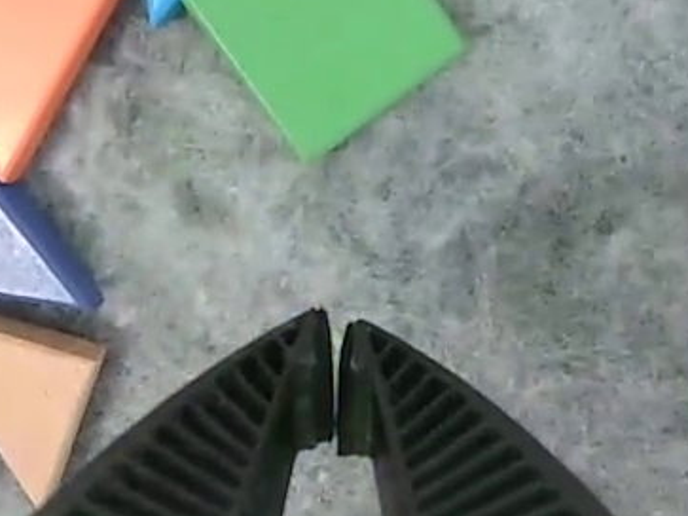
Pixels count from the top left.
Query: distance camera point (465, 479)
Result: 10 cm.
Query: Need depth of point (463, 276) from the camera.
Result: 16 cm.
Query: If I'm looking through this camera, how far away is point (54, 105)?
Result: 15 cm.
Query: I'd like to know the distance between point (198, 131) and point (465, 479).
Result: 9 cm.
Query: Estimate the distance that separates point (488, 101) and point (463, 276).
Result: 3 cm.
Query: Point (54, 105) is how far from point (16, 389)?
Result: 5 cm.
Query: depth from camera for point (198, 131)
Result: 16 cm.
